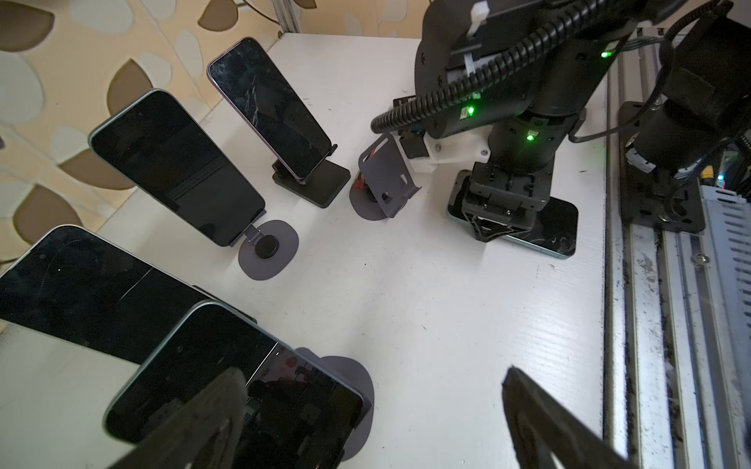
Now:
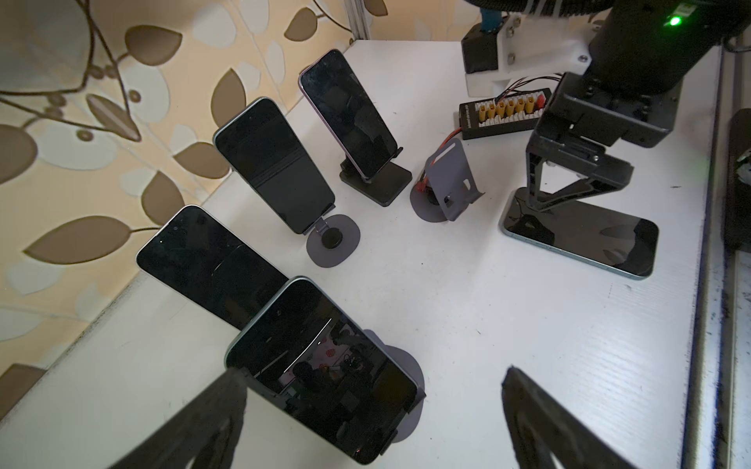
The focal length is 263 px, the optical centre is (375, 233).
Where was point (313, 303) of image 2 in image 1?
[226, 331]
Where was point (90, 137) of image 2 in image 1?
out of view
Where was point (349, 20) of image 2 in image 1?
[275, 12]
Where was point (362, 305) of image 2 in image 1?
[305, 316]
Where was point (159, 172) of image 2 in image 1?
[37, 186]
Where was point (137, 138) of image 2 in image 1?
[2, 145]
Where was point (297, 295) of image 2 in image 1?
[203, 325]
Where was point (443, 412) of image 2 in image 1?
[394, 416]
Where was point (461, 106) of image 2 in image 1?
[395, 101]
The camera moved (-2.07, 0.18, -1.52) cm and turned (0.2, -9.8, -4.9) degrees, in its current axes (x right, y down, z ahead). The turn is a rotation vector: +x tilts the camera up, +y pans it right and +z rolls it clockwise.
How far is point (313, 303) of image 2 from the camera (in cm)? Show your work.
Match in image 1: (226, 331)
Lens distortion: small
With the camera's turn undone = (226, 331) rotated by (-0.2, 9.8, 4.9) degrees = (273, 314)
Disparity in x = 273 - 313 = -40 px
Pixels from centre = 273 - 375 = -102 px
Depth = (focal length * move right - pixels from centre * move ahead) / disparity = (263 * (-2.07) - (-102) * (-1.52)) / (-40) = (-544.41 - 155.04) / (-40) = -699.45 / (-40) = 17.5 cm
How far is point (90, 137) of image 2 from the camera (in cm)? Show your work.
Match in image 1: out of view, so can't triangulate
Depth by eye: about 39.5 cm
